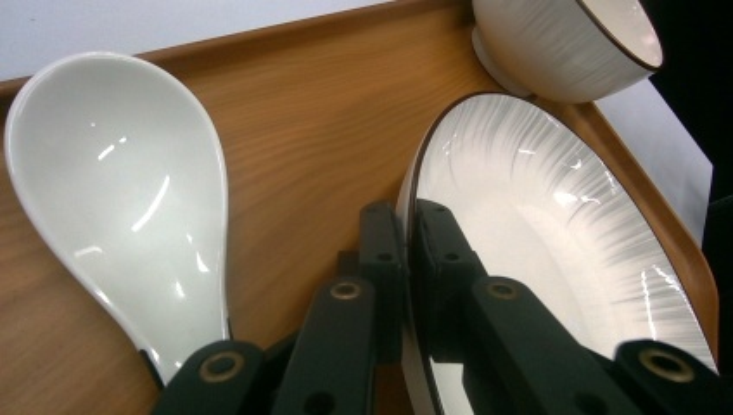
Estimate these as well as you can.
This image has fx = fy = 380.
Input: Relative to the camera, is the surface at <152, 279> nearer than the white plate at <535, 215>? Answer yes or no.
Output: yes
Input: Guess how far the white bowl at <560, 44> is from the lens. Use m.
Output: Estimated at 0.174 metres.
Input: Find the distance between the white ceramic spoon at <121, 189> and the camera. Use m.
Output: The camera is 0.090 metres from the white ceramic spoon at <121, 189>.
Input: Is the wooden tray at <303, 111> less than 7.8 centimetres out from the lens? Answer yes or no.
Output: no
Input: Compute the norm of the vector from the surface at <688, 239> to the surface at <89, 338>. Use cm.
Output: Looks like 35.8 centimetres.
